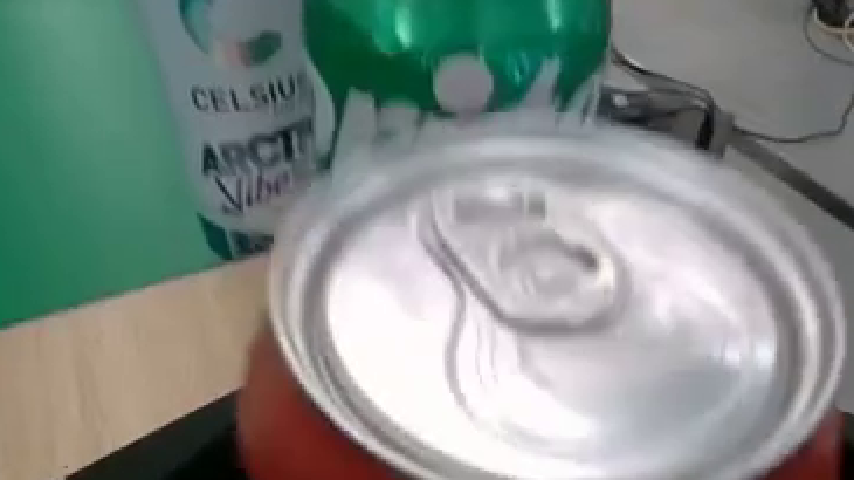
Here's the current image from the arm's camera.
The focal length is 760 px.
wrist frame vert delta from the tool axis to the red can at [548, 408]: up: 2.2 cm
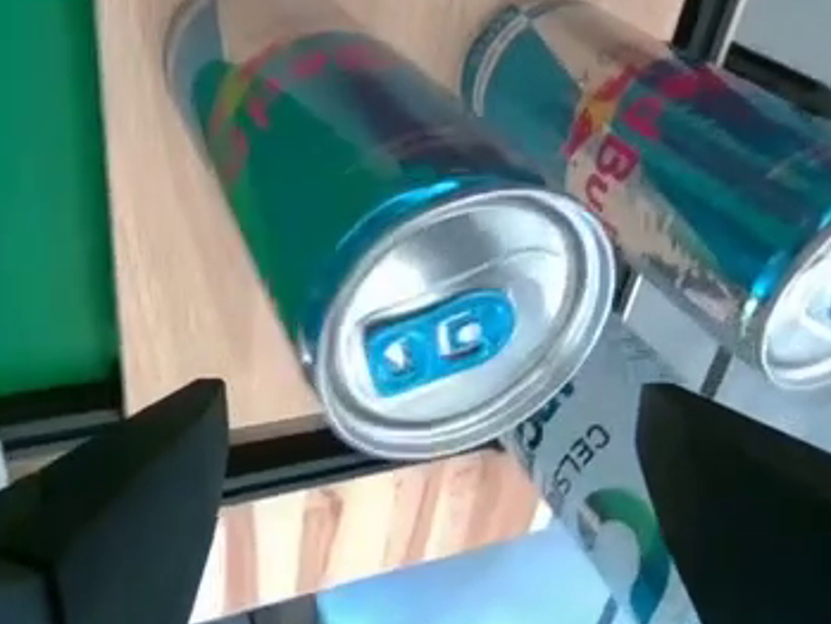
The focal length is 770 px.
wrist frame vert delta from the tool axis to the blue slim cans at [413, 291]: up: 1.4 cm
